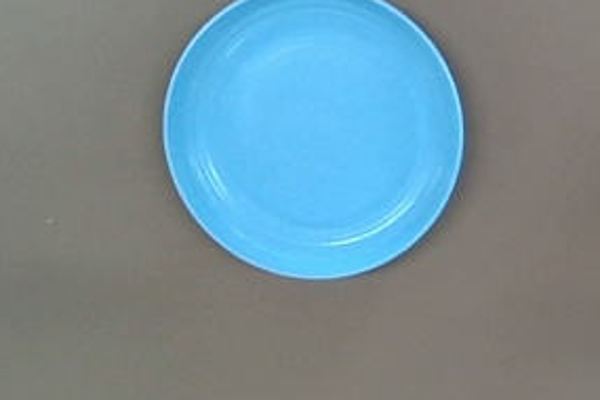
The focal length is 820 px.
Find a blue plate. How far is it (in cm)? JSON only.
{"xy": [314, 129], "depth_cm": 55.9}
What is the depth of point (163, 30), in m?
0.55
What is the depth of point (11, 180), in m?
0.58
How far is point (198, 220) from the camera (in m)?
0.56
